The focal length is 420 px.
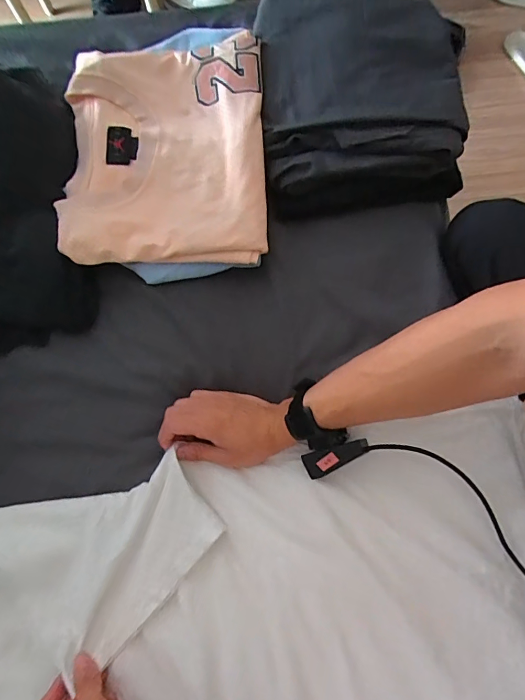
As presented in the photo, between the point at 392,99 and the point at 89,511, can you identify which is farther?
the point at 392,99

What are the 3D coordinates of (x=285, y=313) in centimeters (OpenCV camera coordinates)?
(2.9, -4.7, 53.1)

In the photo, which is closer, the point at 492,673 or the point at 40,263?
the point at 492,673

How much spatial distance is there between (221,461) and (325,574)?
16.3 cm

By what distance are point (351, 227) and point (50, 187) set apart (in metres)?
0.395

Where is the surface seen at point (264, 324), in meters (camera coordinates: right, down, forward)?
(0.003, -0.033, 0.534)

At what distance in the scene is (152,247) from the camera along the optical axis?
521mm

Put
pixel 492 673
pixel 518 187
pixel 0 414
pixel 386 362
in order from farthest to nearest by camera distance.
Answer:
pixel 518 187
pixel 0 414
pixel 492 673
pixel 386 362

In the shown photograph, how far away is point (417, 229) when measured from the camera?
0.541 metres

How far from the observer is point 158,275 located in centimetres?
53.5

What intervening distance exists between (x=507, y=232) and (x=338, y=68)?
29.6 centimetres

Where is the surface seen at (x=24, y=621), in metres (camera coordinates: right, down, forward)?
(-0.242, 0.277, 0.425)

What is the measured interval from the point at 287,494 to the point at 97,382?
25.9cm

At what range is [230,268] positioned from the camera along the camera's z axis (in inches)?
21.13

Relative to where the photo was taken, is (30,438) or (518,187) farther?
(518,187)

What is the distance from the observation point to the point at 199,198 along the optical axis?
1.758 feet

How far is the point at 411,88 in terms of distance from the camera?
1.718 ft

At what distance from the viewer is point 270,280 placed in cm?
53.6

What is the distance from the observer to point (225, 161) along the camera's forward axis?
0.541 m

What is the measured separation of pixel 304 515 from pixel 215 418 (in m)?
0.145

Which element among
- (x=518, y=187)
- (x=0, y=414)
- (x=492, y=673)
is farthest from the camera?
(x=518, y=187)

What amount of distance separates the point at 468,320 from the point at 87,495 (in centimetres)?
41.8

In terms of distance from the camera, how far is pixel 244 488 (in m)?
0.471
